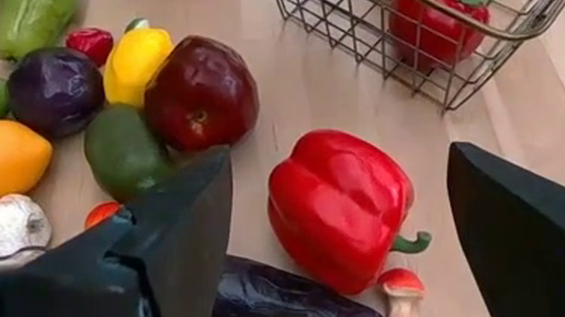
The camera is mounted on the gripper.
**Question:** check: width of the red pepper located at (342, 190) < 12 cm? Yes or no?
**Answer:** yes

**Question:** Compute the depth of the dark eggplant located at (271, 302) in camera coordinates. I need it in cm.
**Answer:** 26.6 cm

